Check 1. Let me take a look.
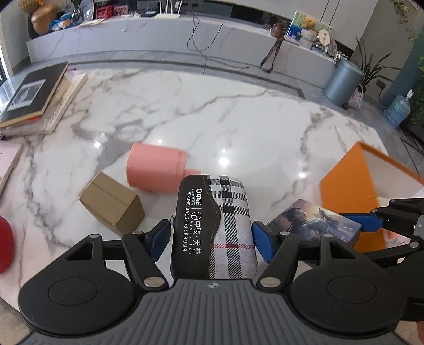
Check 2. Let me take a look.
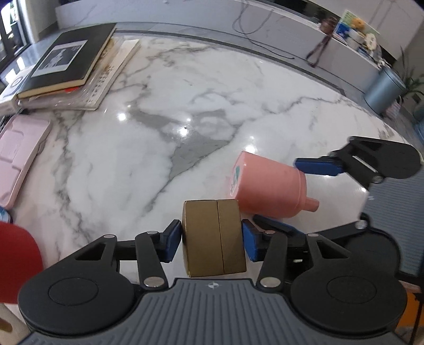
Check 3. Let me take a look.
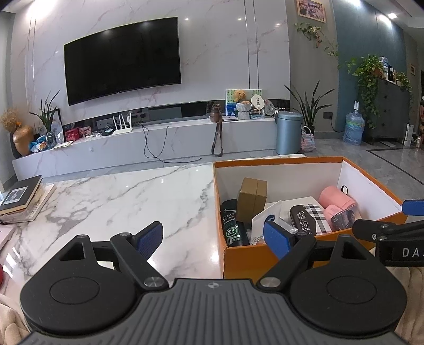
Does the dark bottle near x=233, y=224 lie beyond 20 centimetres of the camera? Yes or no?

yes

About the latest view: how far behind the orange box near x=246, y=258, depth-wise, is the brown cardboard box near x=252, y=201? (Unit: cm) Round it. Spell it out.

twelve centimetres

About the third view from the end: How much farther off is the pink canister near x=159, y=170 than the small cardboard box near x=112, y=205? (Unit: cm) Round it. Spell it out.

four centimetres

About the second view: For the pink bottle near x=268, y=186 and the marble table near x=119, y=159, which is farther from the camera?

the marble table

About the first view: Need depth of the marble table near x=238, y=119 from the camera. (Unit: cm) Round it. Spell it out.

thirty-eight centimetres

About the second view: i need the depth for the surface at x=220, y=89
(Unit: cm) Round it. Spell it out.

thirty centimetres

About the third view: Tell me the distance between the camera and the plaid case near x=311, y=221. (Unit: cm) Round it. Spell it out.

twenty-nine centimetres

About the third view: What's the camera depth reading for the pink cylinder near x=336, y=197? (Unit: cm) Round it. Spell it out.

thirty-four centimetres

